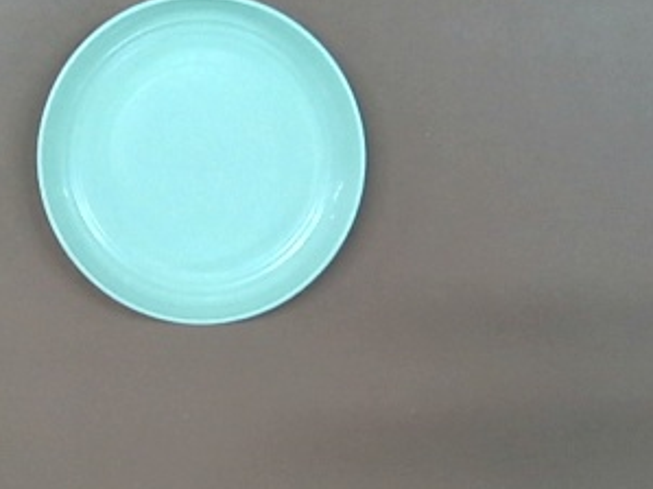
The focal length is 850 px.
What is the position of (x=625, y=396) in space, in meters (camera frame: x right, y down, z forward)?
(0.204, 0.106, 0.606)

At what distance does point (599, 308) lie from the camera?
1.942ft

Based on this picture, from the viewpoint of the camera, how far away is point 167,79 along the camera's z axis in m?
0.52

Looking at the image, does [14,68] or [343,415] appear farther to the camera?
[343,415]

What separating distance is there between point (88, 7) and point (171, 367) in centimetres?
23.5

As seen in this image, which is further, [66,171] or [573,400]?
[573,400]

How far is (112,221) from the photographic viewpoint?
0.53m

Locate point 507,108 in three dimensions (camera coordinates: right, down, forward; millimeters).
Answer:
(112, -84, 560)

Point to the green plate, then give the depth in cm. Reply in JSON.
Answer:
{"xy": [202, 160], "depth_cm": 53.3}

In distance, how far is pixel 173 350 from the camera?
556mm

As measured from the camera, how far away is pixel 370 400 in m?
0.58

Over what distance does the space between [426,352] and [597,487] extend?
164 millimetres

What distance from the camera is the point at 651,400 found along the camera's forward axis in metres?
0.61

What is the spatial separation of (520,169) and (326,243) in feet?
0.44

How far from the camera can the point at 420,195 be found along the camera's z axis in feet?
1.84

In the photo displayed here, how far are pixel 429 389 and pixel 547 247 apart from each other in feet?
0.40

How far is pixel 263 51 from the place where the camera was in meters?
0.52

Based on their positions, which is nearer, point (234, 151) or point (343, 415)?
point (234, 151)
